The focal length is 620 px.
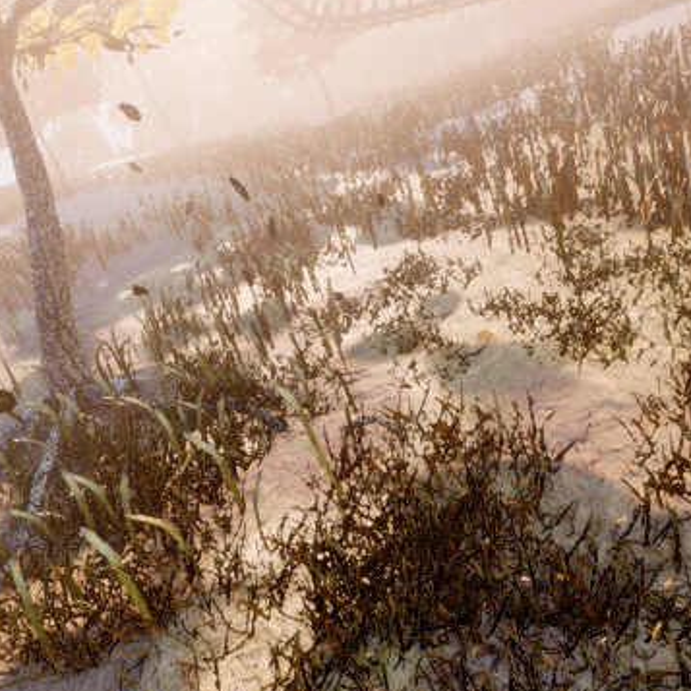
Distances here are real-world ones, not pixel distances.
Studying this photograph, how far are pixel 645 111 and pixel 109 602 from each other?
1618cm

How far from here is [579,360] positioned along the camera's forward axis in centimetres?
748

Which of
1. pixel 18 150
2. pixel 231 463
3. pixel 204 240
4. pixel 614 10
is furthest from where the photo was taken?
pixel 614 10

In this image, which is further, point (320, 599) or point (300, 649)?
point (320, 599)

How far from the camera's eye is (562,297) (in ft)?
30.0

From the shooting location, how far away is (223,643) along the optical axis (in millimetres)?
5309

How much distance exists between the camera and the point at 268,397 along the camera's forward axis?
848cm

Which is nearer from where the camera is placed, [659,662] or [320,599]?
[659,662]

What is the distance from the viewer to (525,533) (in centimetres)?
521

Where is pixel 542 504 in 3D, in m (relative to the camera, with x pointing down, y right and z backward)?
(1.35, 1.71, -5.62)

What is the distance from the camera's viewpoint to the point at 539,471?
573 cm

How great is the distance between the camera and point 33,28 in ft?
37.2

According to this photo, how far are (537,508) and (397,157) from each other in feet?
57.7

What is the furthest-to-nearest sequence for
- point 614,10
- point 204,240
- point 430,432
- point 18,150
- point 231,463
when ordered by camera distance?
point 614,10
point 204,240
point 18,150
point 231,463
point 430,432

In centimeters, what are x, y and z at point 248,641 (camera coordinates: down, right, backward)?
(236, -79, -525)

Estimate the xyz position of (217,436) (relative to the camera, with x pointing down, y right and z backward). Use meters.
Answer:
(1.07, -1.57, -7.65)

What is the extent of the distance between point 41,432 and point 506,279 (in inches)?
312

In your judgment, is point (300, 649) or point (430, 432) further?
point (430, 432)

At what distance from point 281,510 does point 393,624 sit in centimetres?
212

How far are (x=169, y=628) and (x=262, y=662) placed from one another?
108 cm

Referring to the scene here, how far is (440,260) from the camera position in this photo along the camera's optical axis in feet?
37.8

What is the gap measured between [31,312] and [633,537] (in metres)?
15.1

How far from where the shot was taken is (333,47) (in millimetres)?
42778
